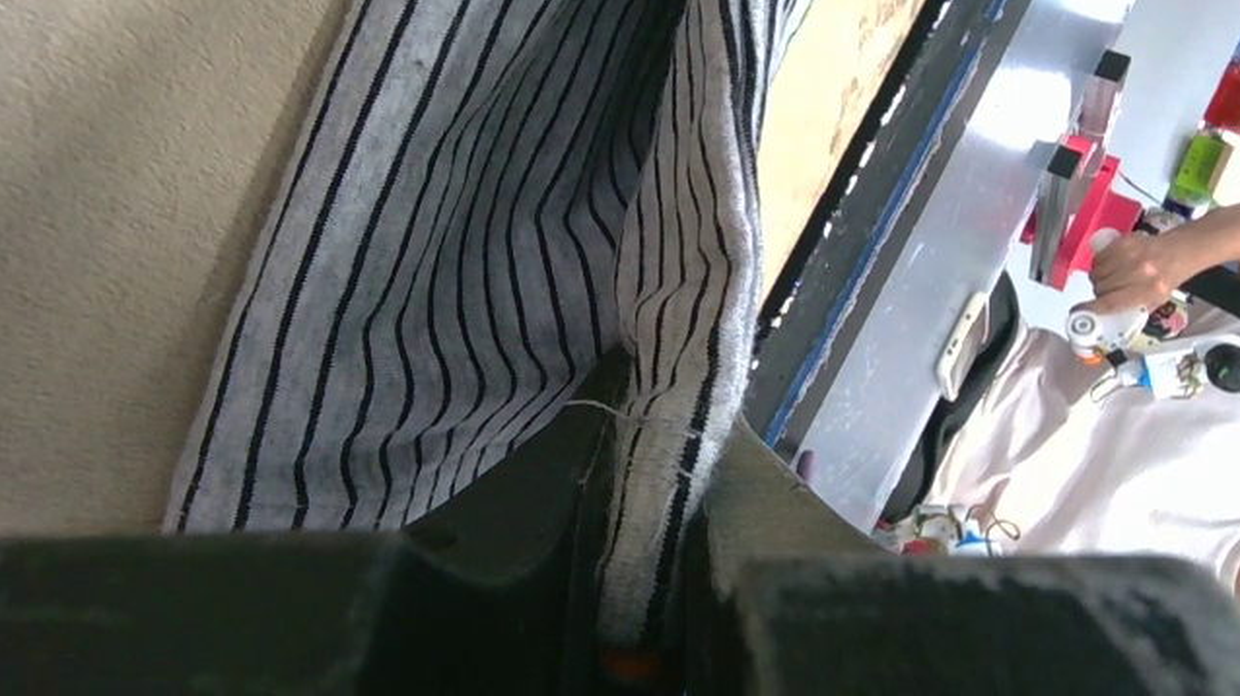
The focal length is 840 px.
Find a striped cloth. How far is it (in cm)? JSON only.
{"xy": [510, 230], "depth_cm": 14.4}
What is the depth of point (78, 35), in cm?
8.6
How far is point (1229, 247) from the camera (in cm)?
82.0
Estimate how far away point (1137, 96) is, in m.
2.465
